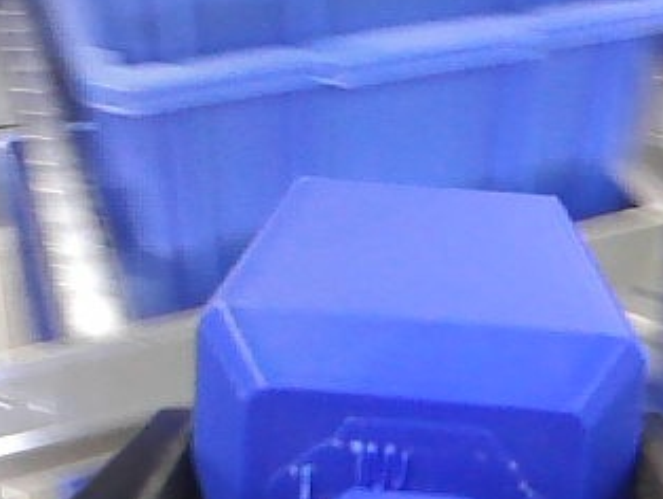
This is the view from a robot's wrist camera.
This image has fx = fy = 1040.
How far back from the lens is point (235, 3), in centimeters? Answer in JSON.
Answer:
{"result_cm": 57.3}
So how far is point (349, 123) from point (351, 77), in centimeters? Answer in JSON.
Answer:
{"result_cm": 4.0}
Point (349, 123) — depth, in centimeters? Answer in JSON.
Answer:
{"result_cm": 63.8}
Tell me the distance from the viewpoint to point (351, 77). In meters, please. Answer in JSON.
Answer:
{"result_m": 0.605}
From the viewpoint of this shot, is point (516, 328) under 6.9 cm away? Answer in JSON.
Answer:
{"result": false}
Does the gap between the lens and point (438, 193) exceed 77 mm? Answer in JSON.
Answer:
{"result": true}
